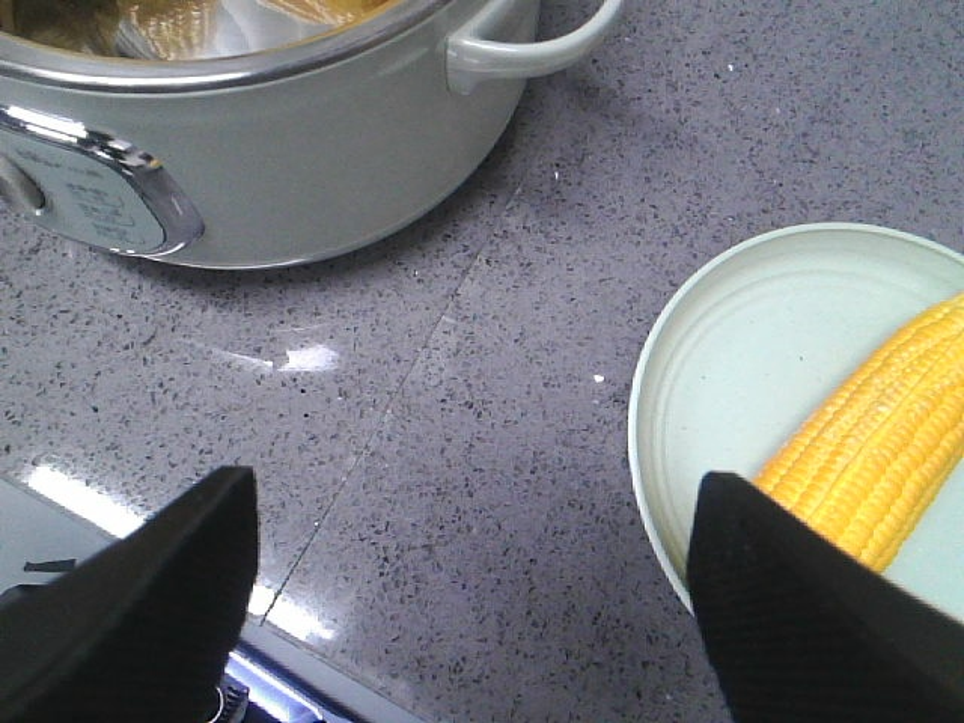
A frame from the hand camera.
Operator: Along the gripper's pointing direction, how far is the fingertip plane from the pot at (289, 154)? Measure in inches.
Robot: About 5.3 inches.
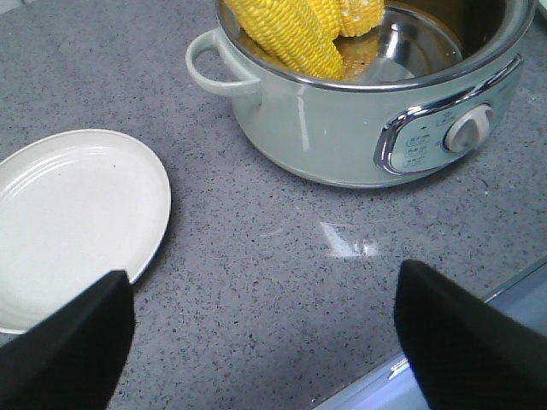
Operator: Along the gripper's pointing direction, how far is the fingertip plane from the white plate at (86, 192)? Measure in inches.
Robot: About 10.9 inches.
